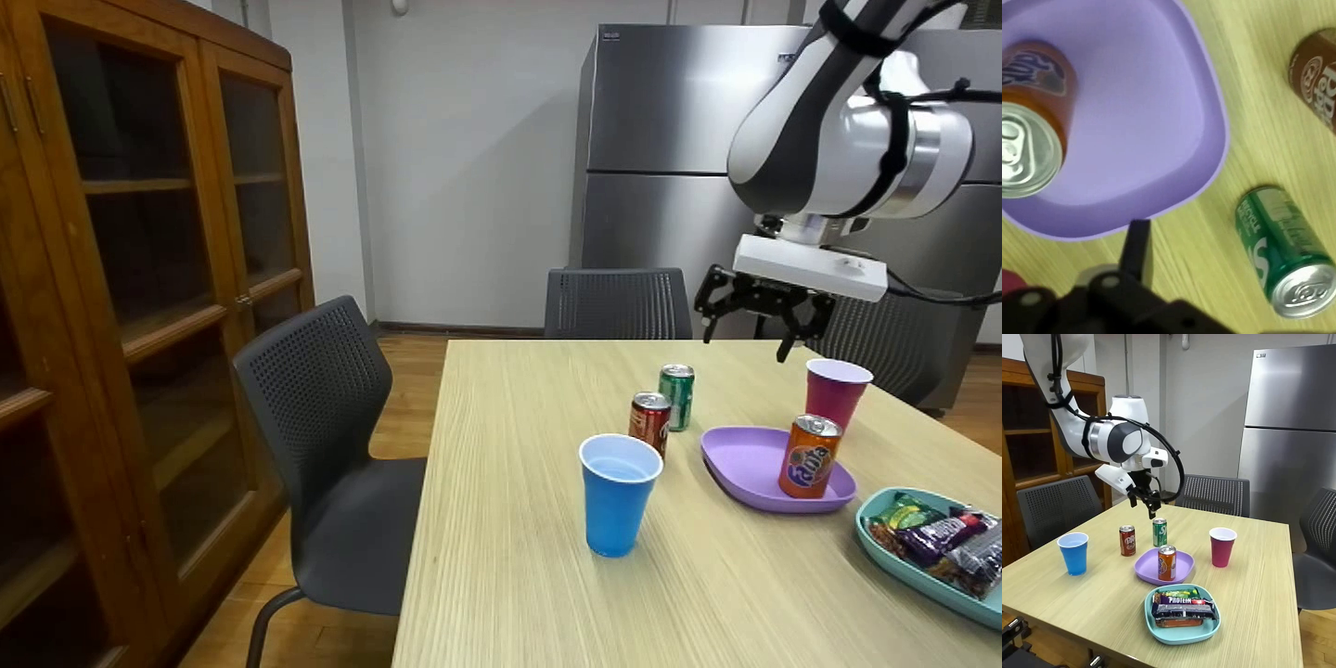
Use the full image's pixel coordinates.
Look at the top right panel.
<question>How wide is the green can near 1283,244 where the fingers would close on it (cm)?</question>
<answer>About 5 centimeters.</answer>
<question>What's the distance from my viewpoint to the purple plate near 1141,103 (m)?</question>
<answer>About 0.34 meters.</answer>
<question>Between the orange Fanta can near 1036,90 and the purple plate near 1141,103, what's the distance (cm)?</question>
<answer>About 11 centimeters.</answer>
